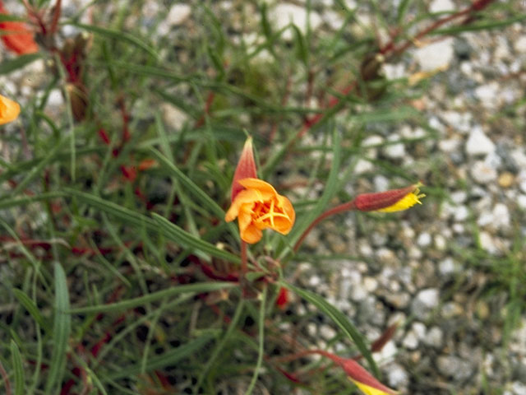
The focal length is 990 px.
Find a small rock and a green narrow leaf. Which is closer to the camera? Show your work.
Small rock: at (454, 367), depth ≈ 49.0 cm
Green narrow leaf: at (154, 225), depth ≈ 39.4 cm
Depths: 39.4 < 49.0
Closer: green narrow leaf
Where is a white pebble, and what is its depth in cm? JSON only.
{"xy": [435, 55], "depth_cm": 57.5}
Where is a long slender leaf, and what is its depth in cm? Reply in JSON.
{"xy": [154, 297], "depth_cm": 38.7}
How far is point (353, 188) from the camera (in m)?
0.532
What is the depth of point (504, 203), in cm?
53.4
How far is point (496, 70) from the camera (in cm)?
57.4
